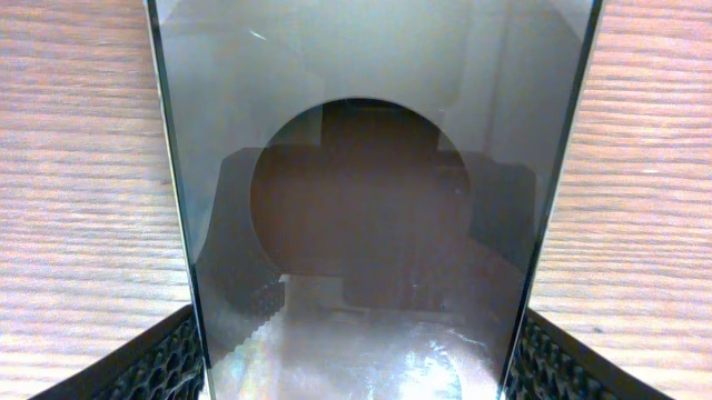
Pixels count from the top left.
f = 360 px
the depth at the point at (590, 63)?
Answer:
11.1 cm
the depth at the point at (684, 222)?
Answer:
13.0 cm
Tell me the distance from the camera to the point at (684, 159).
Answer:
12.2 cm
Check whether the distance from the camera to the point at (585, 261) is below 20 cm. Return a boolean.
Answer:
true
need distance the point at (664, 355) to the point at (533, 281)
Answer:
7.1 cm
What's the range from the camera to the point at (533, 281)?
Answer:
13.4 cm
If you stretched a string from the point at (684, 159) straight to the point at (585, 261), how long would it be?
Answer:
4.7 cm
